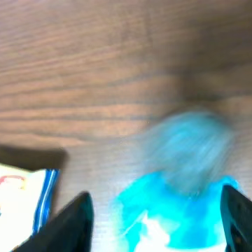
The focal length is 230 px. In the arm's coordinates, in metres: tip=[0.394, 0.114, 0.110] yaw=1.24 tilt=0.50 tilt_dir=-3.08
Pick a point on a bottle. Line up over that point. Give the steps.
Bottle: at (180, 178)
Going straight down, the gripper lands at: (177, 167)
Gap right in the picture ≈ 0.003 m
Gap up in the picture ≈ -0.009 m
Picture right, in the arm's axes = (cos(yaw), sin(yaw)) = (cos(1.24), sin(1.24)) = (0.325, 0.946)
Picture up, in the arm's axes = (-sin(yaw), cos(yaw)) = (-0.946, 0.325)
Move = gap right · picture right + gap up · picture up = 0.003 · (0.325, 0.946) + (-0.009) · (-0.946, 0.325) = (0.009, 0.000) m
Goal = tip + move = (0.394, 0.114) + (0.009, 0.000) = (0.403, 0.114) m
Distance to move = √(0.009² + 0.000²) = 0.009 m
Lined up before the move (within 0.02 m)? 0.009 < 0.02, so yes
